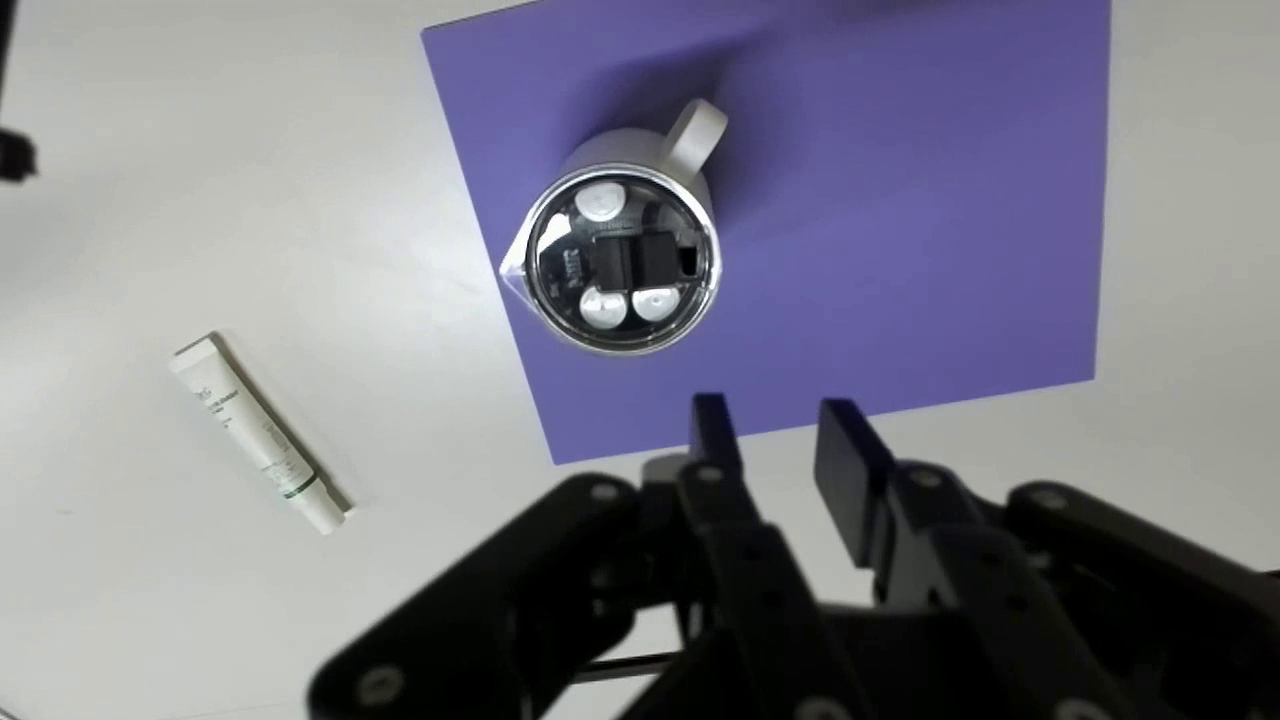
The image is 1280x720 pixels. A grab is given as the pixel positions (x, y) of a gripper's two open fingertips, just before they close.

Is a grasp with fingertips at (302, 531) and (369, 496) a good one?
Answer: No

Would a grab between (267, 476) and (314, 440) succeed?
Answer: Yes

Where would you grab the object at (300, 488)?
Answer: [[240, 461], [313, 427]]

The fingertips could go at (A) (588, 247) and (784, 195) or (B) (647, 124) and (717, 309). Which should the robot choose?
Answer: B

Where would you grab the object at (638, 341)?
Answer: [[524, 189], [727, 209]]

